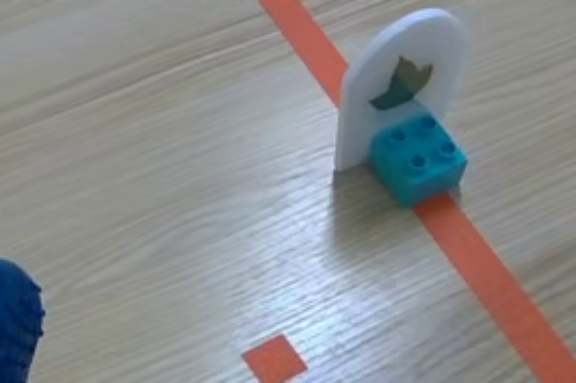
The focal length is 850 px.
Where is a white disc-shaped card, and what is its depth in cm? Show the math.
Location: (410, 70)
Endpoints: (338, 114), (464, 46)
Size in the image = √((464 - 338)² + (114 - 46)²) = 143 px
Real size ≈ 6.3 cm
Depth = focal length · real size / size in the image = 850 · 6.3 / 143 = 37.4 cm
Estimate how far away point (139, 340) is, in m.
0.36
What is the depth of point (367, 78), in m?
0.35
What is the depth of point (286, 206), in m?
0.40
